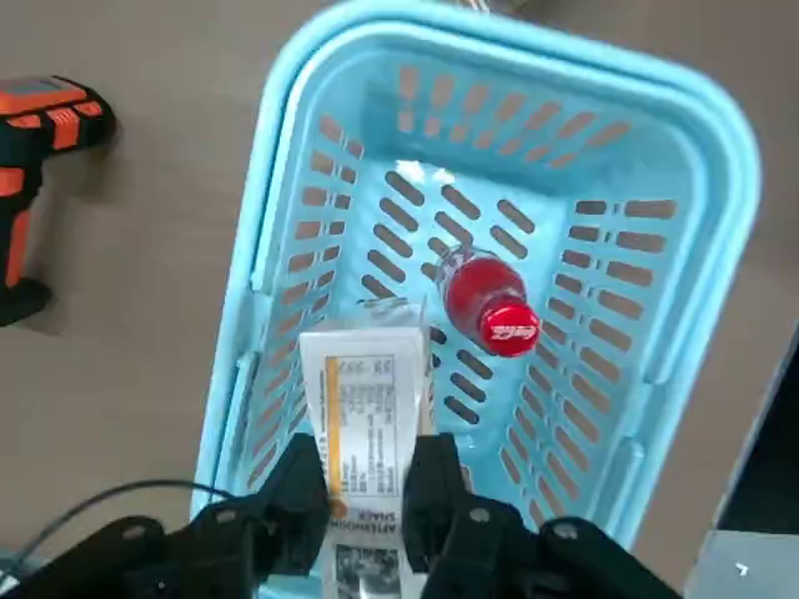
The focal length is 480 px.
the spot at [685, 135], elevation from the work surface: 7 in
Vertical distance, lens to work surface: 16 in
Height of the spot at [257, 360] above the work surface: 7 in
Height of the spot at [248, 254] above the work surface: 7 in
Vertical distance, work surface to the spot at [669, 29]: 0 in
